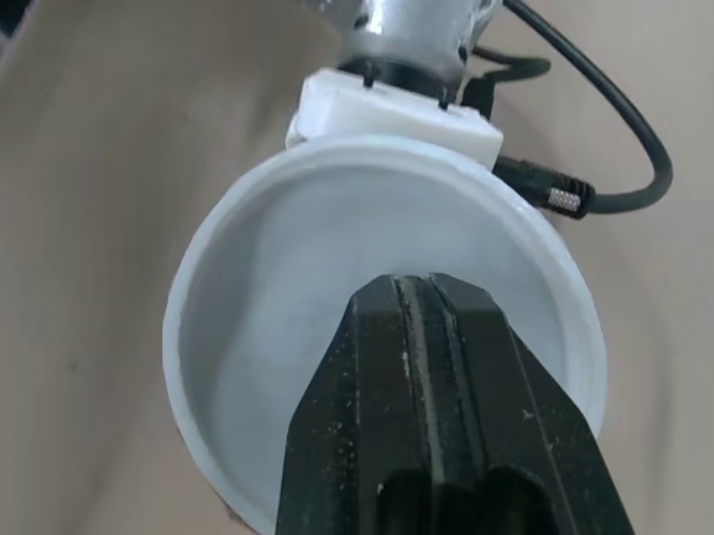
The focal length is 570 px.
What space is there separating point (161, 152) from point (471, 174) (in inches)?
6.45

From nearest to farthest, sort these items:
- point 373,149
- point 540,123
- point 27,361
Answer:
point 373,149 → point 27,361 → point 540,123

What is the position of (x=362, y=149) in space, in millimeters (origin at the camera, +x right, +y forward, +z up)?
(1, 95, 20)

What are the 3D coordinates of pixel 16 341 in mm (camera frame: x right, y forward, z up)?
(-117, 198, -25)

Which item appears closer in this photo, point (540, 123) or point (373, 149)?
point (373, 149)

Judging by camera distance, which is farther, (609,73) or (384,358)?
(609,73)

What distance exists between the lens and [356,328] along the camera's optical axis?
0.072m

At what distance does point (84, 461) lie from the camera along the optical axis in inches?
7.61

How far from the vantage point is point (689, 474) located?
23.4 centimetres

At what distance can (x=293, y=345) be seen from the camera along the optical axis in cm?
10.5

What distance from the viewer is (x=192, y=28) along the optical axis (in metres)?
0.239

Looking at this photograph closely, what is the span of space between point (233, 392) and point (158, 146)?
15.2cm

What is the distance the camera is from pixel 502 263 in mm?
93

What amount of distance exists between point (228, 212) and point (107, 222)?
0.139 m

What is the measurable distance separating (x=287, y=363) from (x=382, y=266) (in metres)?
0.024

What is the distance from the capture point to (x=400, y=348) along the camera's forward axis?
68 millimetres

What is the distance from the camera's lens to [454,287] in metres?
0.080

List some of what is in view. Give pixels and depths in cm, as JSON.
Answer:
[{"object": "white lid", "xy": [261, 326], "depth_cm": 10.5}]
